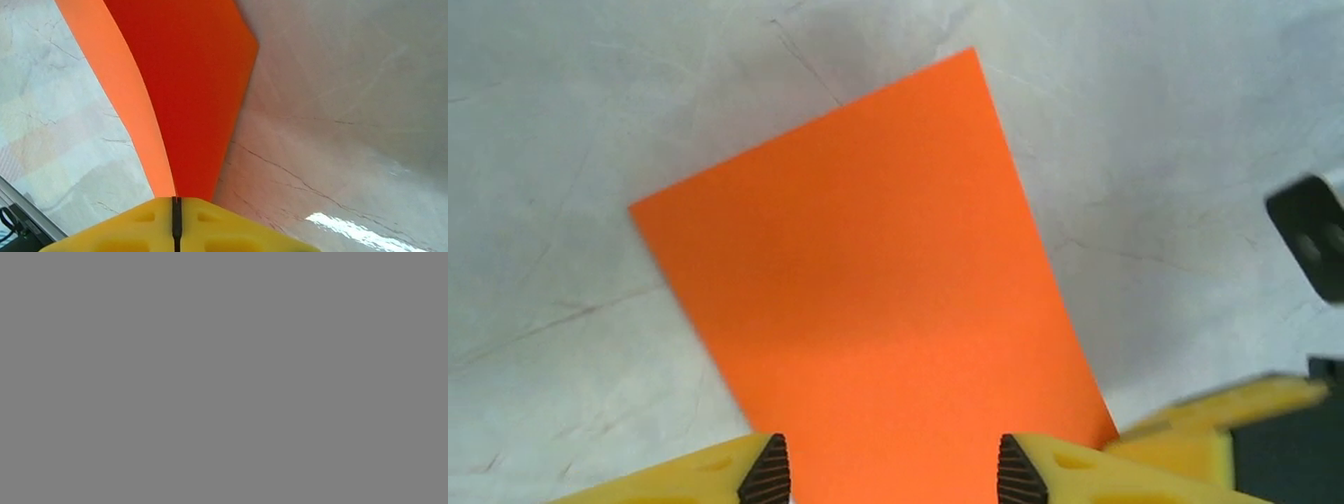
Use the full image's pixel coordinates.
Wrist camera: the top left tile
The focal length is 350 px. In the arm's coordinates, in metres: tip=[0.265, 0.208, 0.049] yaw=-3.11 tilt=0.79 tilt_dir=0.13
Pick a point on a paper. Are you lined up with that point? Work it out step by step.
Paper: at (158, 28)
Spot straight below the gripper: (263, 144)
Offset right in the image ~ -0.018 m
Offset up in the image ~ 0.044 m
Image right, in the arm's axes = (cos(yaw), sin(yaw)) = (cos(-3.11), sin(-3.11)) = (-1.000, -0.032)
Image up, in the arm's axes = (-sin(yaw), cos(yaw)) = (0.032, -1.000)
Move = offset right * image right + offset up * image up = -0.018 * (-1.000, -0.032) + 0.044 * (0.032, -1.000) = (0.019, -0.043) m
Target = tip + move = (0.265, 0.208) + (0.019, -0.043) = (0.284, 0.165) m
Length of the move = sqrt(0.019**2 + (-0.043)**2) = 0.047 m
Lined up (within 0.02 m)? 0.047 >= 0.02, so no
